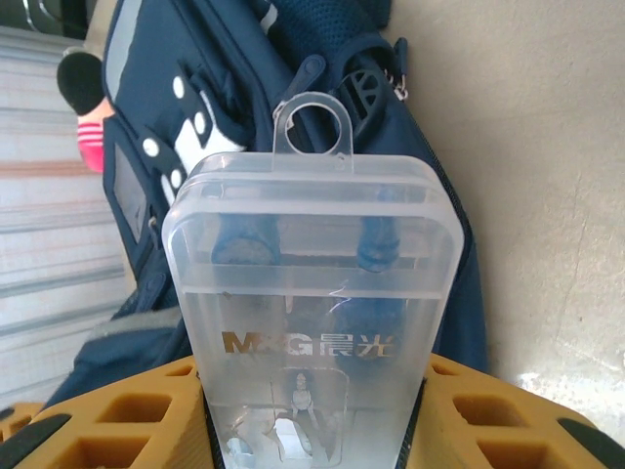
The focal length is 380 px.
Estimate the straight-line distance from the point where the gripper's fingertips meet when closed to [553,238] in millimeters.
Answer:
140

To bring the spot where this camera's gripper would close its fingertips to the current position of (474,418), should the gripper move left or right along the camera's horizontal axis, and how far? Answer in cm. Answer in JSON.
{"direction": "right", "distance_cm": 2.9}

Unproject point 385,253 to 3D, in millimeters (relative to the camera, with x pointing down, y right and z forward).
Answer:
(3, 11, 61)

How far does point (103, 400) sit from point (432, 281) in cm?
6.2

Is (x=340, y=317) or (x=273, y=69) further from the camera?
(x=273, y=69)

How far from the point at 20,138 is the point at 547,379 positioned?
35.91 inches

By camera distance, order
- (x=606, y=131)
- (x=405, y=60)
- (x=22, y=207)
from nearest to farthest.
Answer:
(x=606, y=131), (x=405, y=60), (x=22, y=207)

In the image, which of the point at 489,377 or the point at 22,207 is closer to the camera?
the point at 489,377

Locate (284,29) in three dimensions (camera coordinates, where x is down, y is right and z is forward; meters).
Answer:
(-0.109, -0.016, 0.203)

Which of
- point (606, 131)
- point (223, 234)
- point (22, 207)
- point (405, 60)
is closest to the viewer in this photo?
point (223, 234)

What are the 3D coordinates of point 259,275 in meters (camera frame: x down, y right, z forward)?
(0.007, -0.009, 0.063)

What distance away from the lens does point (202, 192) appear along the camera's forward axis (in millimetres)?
61

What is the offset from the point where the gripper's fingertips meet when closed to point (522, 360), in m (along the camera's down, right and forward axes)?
(0.029, 0.105, 0.099)

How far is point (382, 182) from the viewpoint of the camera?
0.209 ft

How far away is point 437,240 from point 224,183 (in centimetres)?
3.6

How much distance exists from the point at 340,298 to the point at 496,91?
16.7cm

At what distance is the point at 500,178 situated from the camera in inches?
7.44

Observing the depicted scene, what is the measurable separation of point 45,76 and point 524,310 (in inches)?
36.06

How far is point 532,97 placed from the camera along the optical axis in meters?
0.173

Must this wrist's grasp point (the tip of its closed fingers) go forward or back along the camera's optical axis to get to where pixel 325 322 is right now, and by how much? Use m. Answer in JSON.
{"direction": "back", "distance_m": 0.027}

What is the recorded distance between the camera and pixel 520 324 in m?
0.192

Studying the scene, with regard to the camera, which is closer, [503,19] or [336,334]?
[336,334]

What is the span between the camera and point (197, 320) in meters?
0.068

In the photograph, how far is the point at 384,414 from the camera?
7.8 cm

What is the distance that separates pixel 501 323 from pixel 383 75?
139 mm

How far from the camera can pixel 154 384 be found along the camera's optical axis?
74mm

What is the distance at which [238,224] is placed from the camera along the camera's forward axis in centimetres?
5.9
